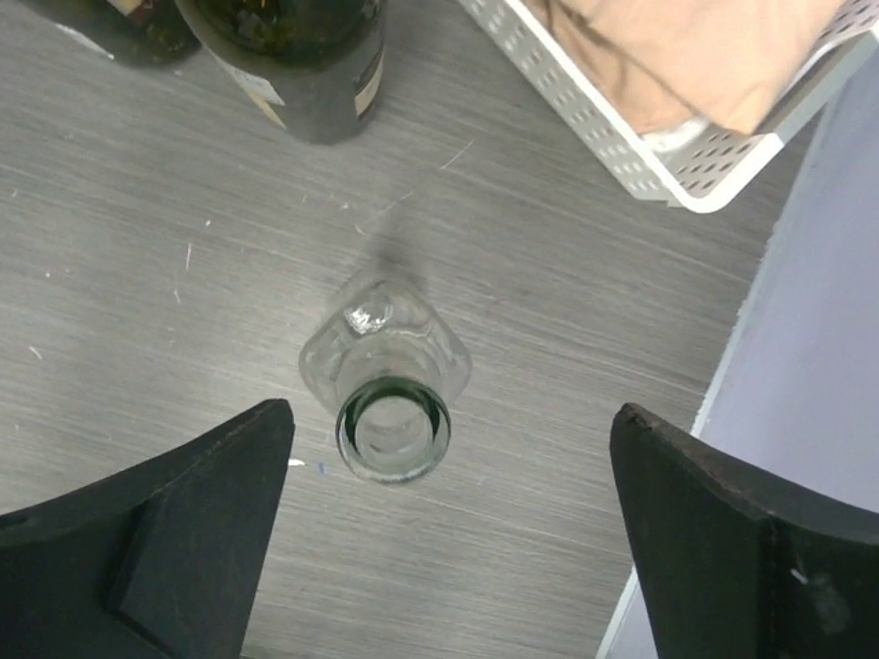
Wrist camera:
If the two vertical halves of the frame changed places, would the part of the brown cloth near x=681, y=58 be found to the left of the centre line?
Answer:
yes
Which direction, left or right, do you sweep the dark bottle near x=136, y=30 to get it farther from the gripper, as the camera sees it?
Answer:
left
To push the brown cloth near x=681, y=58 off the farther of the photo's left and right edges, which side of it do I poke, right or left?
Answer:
right
